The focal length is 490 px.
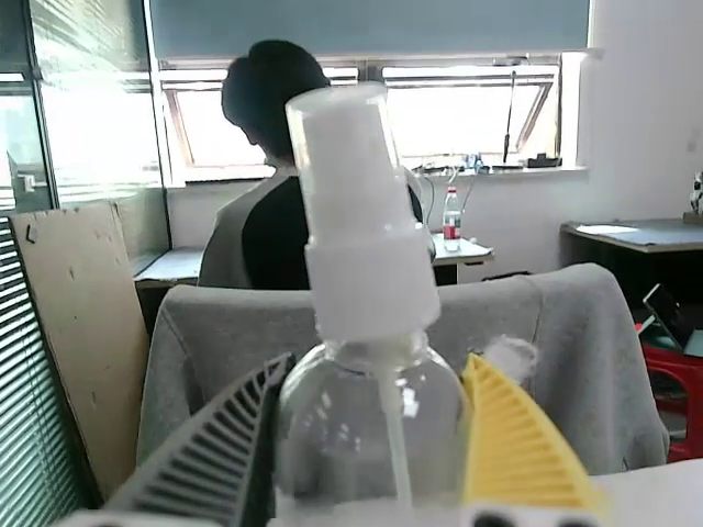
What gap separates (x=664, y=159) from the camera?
6.962ft

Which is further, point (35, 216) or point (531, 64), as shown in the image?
point (531, 64)

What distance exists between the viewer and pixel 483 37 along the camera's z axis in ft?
6.036

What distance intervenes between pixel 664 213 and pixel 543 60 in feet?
2.807

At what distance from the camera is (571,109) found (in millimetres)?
2034

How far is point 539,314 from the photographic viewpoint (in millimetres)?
486

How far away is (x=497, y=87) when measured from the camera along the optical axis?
2.029 meters

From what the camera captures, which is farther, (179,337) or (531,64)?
(531,64)

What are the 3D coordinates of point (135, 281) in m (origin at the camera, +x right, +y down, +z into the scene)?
(-0.608, 0.049, 1.392)

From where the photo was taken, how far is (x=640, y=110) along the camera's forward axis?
206.4 cm

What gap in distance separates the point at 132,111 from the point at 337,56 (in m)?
0.725

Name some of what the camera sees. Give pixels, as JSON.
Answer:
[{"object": "clear bottle", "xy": [369, 433]}]

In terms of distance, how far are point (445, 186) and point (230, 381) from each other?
1697 mm

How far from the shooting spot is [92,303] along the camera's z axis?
1078mm

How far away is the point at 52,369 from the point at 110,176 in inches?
24.86

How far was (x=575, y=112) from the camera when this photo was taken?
6.688 ft

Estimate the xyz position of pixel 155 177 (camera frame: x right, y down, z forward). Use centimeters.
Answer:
(-68.2, -30.0, 172.1)
